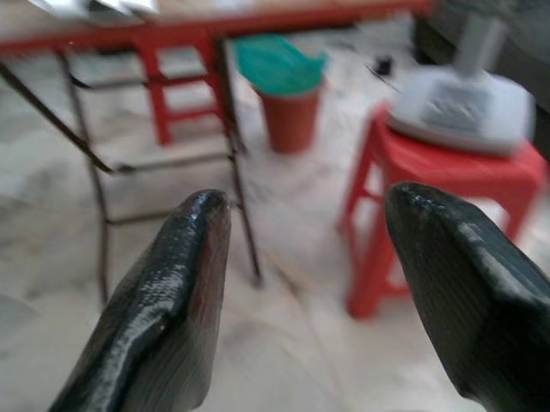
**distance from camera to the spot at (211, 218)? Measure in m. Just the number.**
0.077

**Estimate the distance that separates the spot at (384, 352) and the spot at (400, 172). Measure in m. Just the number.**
0.493

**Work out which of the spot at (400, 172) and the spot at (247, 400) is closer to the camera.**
spot at (400, 172)

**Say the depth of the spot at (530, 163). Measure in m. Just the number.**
0.628

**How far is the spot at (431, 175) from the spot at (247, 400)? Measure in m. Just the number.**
0.647

